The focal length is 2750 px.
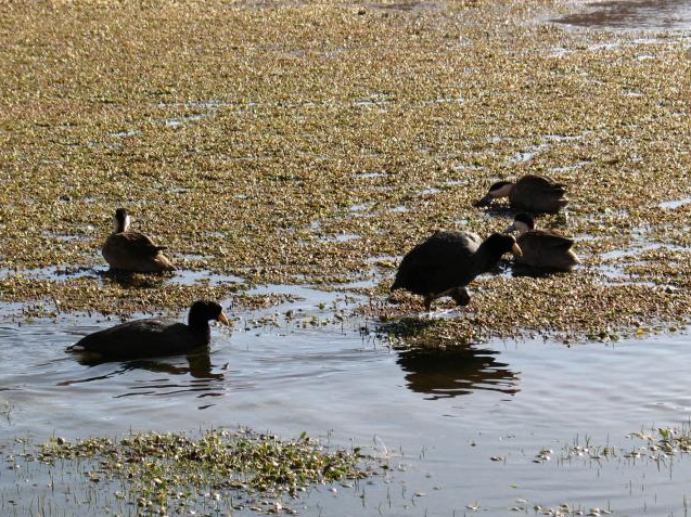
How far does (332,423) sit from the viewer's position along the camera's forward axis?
1948cm

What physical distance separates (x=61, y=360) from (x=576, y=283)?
5597mm

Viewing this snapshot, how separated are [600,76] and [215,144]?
10.4 m

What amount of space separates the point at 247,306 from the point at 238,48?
25002 mm

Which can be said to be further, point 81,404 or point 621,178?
point 621,178

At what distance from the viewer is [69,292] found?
82.3ft

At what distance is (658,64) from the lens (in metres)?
45.5

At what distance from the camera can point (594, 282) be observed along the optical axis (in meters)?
25.3

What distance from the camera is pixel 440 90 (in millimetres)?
41738

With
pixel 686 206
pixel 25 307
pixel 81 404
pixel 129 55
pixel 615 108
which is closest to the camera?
pixel 81 404

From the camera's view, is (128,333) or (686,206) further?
(686,206)

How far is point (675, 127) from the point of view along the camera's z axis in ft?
121

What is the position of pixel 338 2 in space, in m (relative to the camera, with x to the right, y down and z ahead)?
(-0.14, -5.55, 59.72)

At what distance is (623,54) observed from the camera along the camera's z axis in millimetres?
47372

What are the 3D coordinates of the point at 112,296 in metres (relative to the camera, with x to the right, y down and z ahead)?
(-2.11, 0.34, 24.82)

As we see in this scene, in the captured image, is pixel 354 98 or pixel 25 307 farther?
pixel 354 98

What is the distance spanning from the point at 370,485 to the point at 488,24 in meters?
37.1

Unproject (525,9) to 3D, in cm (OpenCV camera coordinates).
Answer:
(376, -521, 5758)

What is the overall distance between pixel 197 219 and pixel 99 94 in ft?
41.3

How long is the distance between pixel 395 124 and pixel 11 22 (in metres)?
19.3

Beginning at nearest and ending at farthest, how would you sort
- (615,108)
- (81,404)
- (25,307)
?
(81,404), (25,307), (615,108)

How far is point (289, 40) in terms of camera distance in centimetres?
5035

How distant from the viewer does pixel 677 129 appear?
3648 centimetres
